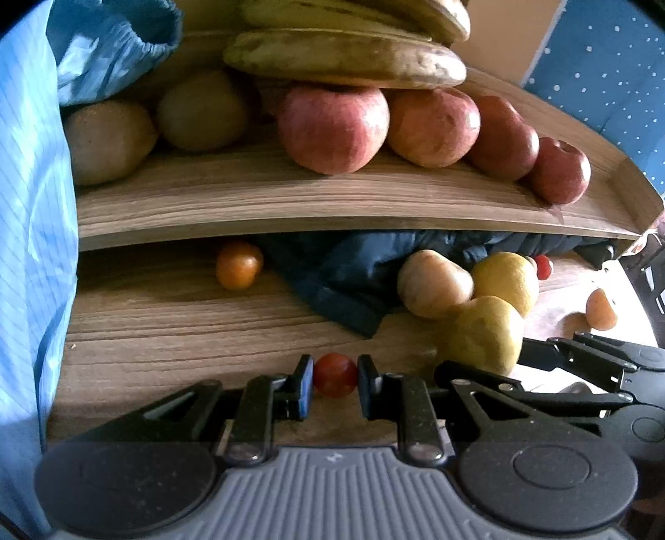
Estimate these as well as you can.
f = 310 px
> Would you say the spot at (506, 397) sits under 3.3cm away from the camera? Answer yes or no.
no
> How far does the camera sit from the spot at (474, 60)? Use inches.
around 7.4in
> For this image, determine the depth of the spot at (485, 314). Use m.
around 0.153m
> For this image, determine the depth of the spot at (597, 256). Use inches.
around 11.8in
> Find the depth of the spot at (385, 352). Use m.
around 0.197m
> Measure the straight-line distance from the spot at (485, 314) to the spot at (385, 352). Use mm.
around 72mm
